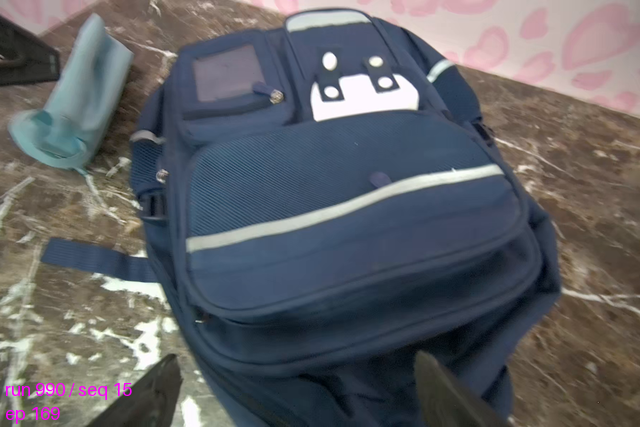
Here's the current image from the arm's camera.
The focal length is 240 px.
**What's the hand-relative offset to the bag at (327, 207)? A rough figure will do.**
2 centimetres to the right, 1 centimetre up and 10 centimetres forward

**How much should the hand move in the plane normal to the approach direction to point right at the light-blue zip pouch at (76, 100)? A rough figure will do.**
25 centimetres to the left and 7 centimetres up

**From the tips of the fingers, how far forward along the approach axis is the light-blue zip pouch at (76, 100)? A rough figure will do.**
24 centimetres

